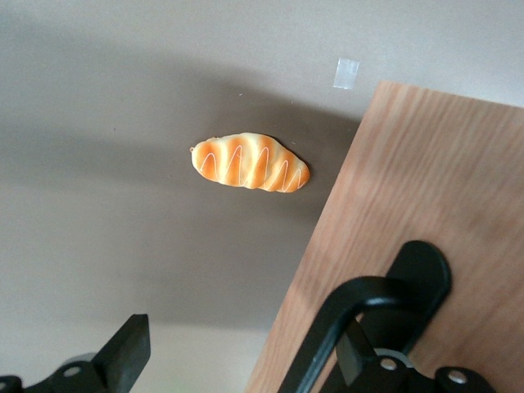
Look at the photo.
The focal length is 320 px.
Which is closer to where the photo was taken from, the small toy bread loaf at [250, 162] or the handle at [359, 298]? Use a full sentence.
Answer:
In the depth comparison of the small toy bread loaf at [250, 162] and the handle at [359, 298], the closer one is the handle.
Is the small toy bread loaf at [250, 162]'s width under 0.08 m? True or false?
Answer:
True.
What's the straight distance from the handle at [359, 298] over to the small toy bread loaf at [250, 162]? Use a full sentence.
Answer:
The distance of the handle at [359, 298] from the small toy bread loaf at [250, 162] is about 0.231 m.
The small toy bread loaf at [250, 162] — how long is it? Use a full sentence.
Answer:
The longest visible dimension of the small toy bread loaf at [250, 162] is 0.134 m.
